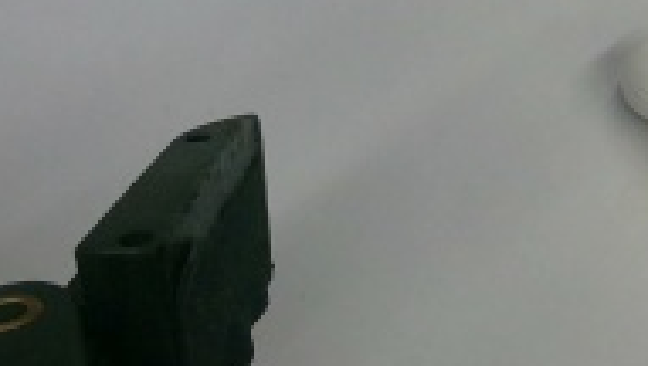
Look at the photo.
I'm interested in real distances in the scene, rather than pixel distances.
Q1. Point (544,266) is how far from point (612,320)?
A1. Close to 0.025 m.

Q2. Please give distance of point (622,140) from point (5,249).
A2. Roughly 0.177 m.

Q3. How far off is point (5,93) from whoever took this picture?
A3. The camera is 0.218 m from point (5,93).

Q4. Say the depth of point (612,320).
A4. That's 0.201 m.

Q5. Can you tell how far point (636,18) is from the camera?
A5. Somewhere near 0.225 m.

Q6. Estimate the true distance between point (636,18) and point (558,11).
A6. ~0.026 m

